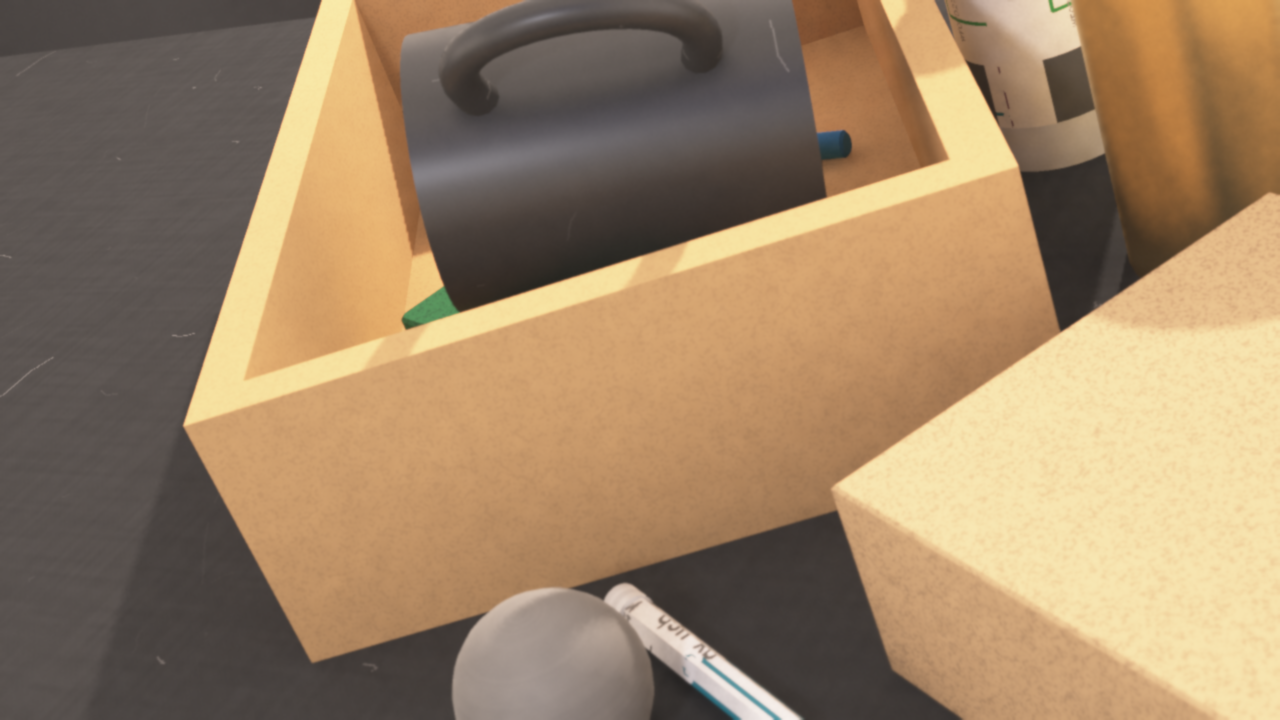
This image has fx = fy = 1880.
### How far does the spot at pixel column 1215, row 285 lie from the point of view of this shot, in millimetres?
Roughly 394 mm.

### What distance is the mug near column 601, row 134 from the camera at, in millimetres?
Roughly 465 mm.

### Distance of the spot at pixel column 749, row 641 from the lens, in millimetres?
Roughly 427 mm.

